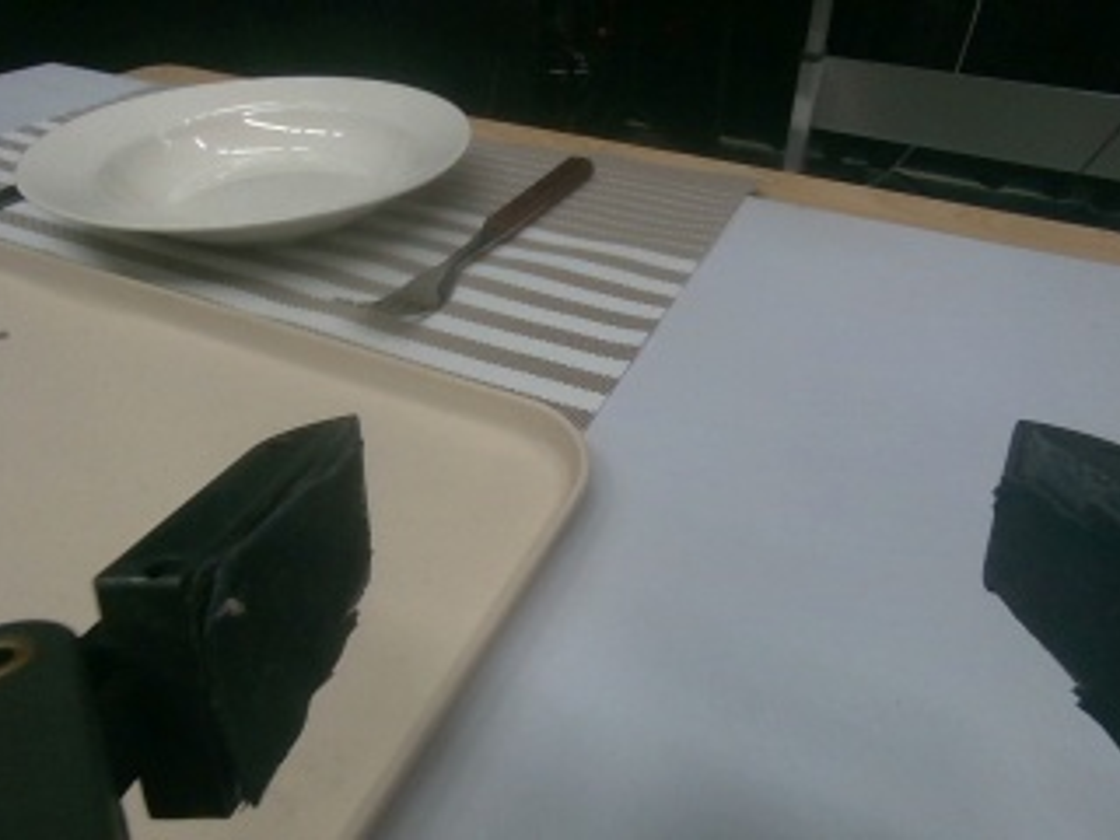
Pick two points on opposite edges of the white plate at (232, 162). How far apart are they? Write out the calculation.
True size ~ 20.4 cm
Edge pixels: (22, 159), (456, 159)
Size in pixels = 456 - 22 = 434 px
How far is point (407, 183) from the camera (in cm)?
35.6
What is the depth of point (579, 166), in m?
0.433
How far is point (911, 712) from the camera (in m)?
0.188
